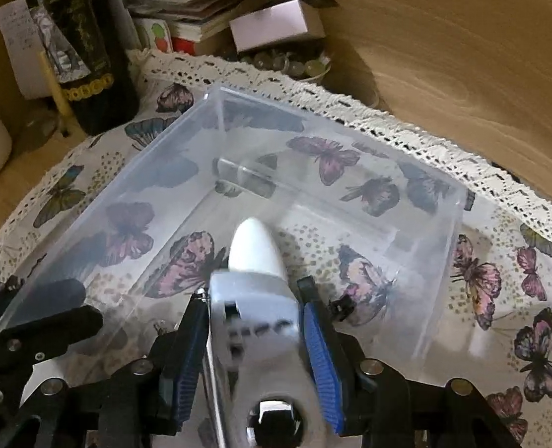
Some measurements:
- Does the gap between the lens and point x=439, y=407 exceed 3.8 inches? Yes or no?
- No
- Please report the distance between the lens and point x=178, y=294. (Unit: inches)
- 7.0 inches
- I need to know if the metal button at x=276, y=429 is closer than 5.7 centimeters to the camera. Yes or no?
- No
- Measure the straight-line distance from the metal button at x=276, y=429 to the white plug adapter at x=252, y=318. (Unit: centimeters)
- 5.2 centimeters
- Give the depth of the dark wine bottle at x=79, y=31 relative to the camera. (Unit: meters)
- 0.180 meters
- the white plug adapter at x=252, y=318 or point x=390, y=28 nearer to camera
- The white plug adapter at x=252, y=318
